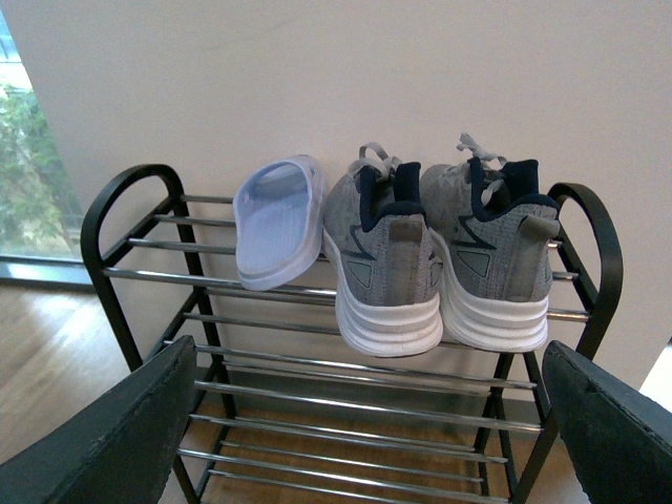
3D distance between point x=579, y=357 and point x=87, y=377 (mm)	1159
dist point x=175, y=181 to point x=544, y=34 (mm)	447
dist point x=47, y=317 to point x=250, y=234 (mm)	1073
camera-to-point x=87, y=377 distance (mm)	1006
lens-to-point x=579, y=357 distance (mm)	90
point x=250, y=234 distance to camera (mm)	425
